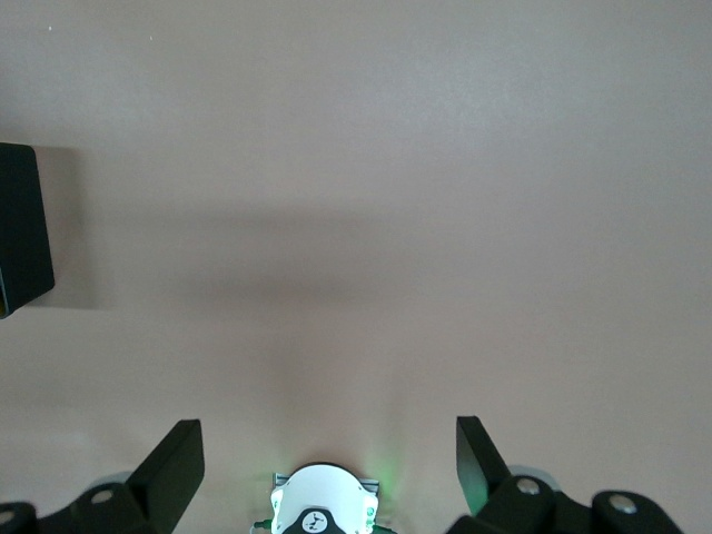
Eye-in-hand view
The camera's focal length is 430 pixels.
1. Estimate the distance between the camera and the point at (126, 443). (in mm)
Roughly 763 millimeters from the viewpoint.
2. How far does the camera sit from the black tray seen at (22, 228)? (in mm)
About 596 millimeters from the camera.
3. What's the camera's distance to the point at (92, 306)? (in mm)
Roughly 690 millimeters from the viewpoint.
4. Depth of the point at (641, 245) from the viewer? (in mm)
It's roughly 608 millimeters from the lens.
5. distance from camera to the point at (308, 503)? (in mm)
The camera is 685 millimeters from the point at (308, 503).
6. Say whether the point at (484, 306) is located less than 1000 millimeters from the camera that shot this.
Yes.
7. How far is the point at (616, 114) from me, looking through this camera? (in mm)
That's 562 millimeters.
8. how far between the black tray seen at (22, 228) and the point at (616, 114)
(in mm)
Estimated: 824 millimeters.
